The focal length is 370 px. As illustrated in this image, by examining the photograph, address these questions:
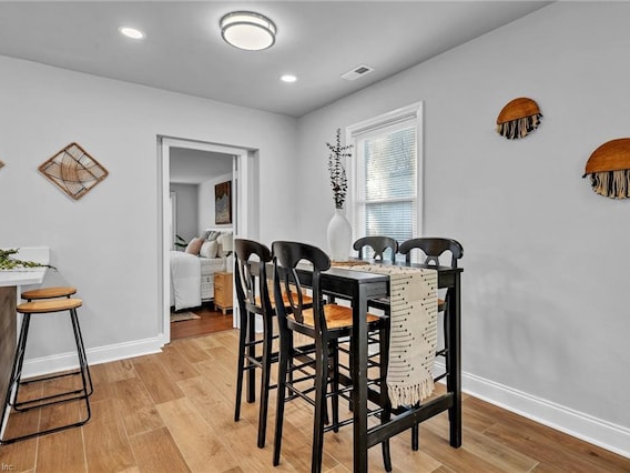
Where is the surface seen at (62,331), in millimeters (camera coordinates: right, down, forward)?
(-2207, 832, 3321)

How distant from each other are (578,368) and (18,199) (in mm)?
4277

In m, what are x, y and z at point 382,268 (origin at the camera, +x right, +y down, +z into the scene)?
(0.40, 0.19, 2.16)

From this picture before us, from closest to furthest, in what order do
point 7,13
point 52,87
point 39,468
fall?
1. point 39,468
2. point 7,13
3. point 52,87

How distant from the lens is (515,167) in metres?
2.41

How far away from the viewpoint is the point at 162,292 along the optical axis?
154 inches

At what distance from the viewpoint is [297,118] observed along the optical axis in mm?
4670

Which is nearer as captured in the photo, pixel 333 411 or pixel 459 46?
pixel 333 411

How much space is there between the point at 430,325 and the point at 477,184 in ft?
4.17

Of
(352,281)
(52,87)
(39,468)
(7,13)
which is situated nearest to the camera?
(352,281)

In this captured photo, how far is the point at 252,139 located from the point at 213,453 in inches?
129

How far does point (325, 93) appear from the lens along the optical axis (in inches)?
150

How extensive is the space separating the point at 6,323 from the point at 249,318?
1504 millimetres

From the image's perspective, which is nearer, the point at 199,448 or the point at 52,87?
the point at 199,448

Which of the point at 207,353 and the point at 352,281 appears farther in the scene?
the point at 207,353

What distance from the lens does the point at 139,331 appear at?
3.66 metres

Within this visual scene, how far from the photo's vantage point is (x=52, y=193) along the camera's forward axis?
3268 mm

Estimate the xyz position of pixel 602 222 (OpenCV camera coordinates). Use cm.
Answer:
(163, -8, 201)

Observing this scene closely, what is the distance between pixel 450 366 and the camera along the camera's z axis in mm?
2054

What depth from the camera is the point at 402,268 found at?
7.09 ft

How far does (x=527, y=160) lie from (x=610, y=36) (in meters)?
0.76

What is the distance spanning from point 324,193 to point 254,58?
164cm

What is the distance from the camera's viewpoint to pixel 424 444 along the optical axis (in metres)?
2.07
